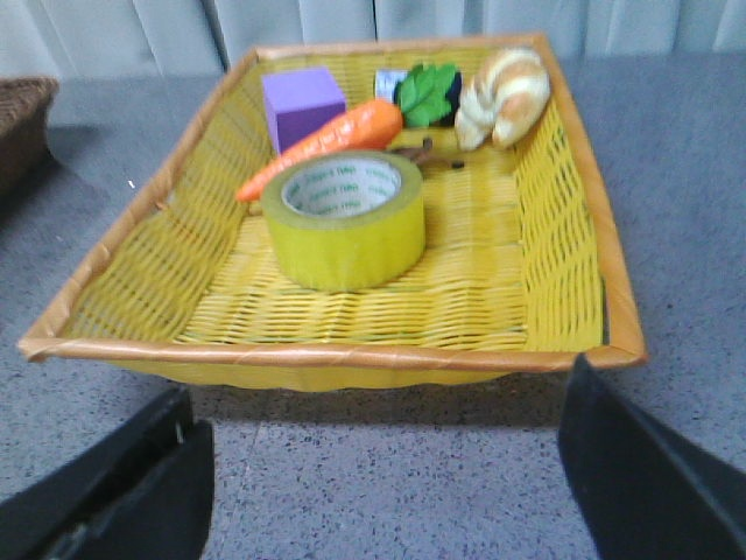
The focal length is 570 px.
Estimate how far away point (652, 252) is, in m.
0.39
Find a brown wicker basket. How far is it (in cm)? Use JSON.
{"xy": [27, 98], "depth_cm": 52.8}
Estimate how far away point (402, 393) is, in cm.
32.4
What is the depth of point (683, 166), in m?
0.47
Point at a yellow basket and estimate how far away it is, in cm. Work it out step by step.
Location: (182, 296)
Edges: (109, 229), (607, 202)
Apparent span = √((607 - 109)² + (229 - 202)²) = 499 px
Physical span ≈ 29.3 cm
Depth = focal length · physical span / apparent span = 570 · 29.3 / 499 = 33.5 cm
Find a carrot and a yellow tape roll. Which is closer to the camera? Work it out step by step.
Carrot: at (368, 127), depth ≈ 43.9 cm
Yellow tape roll: at (371, 216), depth ≈ 35.5 cm
Comparison: 35.5 < 43.9
Closer: yellow tape roll
